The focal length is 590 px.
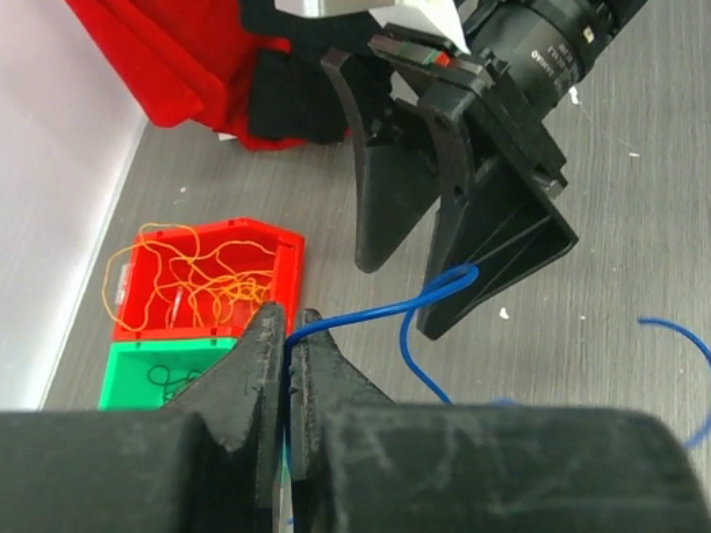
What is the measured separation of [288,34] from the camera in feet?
1.364

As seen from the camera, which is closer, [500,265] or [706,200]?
[500,265]

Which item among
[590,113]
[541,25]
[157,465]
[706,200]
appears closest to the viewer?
[157,465]

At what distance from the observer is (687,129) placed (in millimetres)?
541

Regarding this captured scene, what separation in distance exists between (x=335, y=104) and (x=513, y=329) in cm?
27.8

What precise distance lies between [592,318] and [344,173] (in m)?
0.290

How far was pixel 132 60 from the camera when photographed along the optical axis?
0.495m

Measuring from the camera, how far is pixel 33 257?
2.220 ft

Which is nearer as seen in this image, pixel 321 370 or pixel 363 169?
pixel 321 370

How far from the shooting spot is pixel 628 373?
48.4 centimetres

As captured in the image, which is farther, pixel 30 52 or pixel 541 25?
pixel 30 52

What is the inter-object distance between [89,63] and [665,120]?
670 mm

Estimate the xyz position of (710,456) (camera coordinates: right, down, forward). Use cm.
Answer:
(25.0, 13.4, 44.7)

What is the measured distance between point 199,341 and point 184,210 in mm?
235

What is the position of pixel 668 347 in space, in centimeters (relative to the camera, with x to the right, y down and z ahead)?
(24.0, 6.2, 48.2)

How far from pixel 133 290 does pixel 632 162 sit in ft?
1.621

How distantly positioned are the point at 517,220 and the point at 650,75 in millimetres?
409

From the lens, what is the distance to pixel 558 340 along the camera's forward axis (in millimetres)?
510

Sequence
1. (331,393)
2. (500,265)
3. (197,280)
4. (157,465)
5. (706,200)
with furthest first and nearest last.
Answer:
(197,280) → (706,200) → (500,265) → (331,393) → (157,465)

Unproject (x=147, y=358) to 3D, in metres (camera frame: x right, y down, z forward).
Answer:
(-0.210, 0.092, 0.576)

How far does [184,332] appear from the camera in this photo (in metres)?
0.547

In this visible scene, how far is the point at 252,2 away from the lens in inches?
15.71

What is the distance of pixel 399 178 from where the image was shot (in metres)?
0.316
